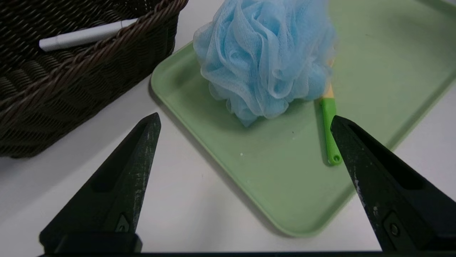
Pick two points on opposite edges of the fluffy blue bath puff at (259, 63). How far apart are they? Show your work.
Actual span ≈ 12.6 cm
Endpoints: (200, 63), (328, 63)
Span in pixels = 328 − 200 = 128 px
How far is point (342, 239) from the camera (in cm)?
21.4
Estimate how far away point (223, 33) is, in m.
0.203
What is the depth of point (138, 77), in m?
0.294
